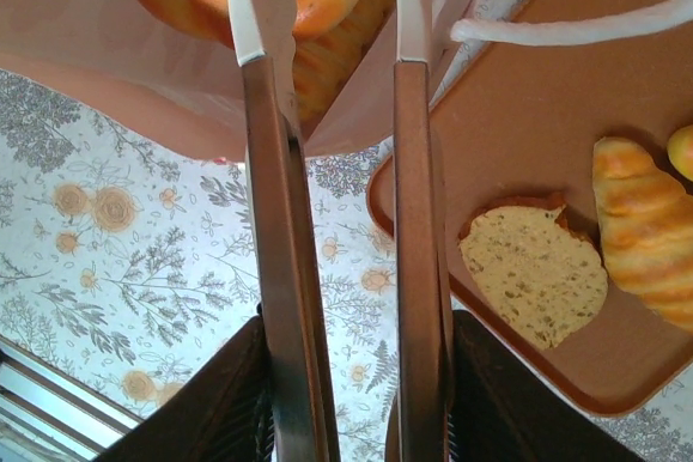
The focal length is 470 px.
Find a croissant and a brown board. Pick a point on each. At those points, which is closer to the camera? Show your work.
Croissant: pixel (666, 243), depth: about 30.1 cm
Brown board: pixel (520, 121), depth: about 34.8 cm
Compare the depths: 30.1 < 34.8
Closer: croissant
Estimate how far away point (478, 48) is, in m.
0.35
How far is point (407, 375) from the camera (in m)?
0.08
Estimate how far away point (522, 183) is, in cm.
35.2
